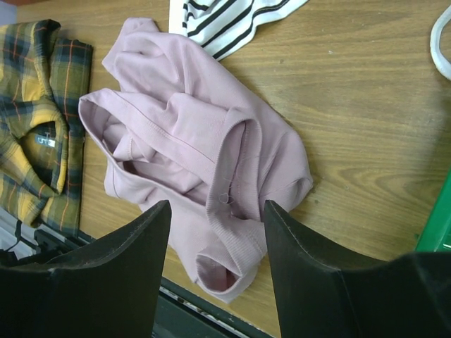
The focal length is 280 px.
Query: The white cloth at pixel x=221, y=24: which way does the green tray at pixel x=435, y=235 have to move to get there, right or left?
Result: left
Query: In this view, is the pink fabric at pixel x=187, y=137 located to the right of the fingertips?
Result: no
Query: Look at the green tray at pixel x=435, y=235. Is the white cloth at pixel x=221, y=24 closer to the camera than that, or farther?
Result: farther
